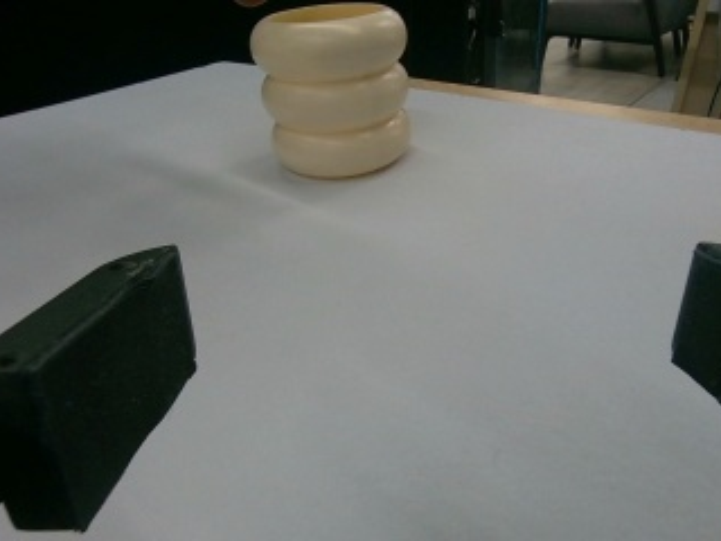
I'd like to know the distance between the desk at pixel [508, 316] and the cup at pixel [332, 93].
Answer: ~18.3 cm
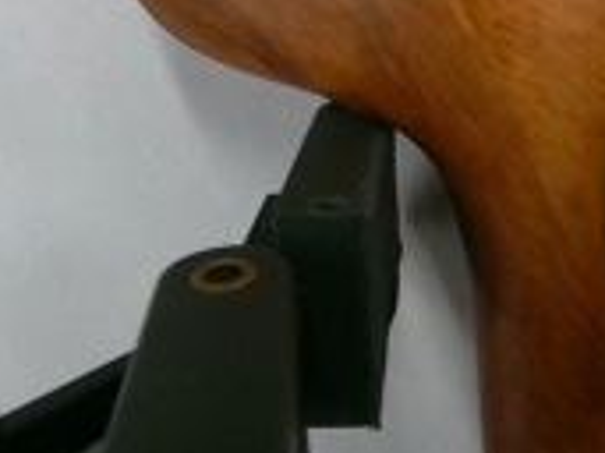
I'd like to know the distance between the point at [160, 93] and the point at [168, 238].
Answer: ~2.1 cm
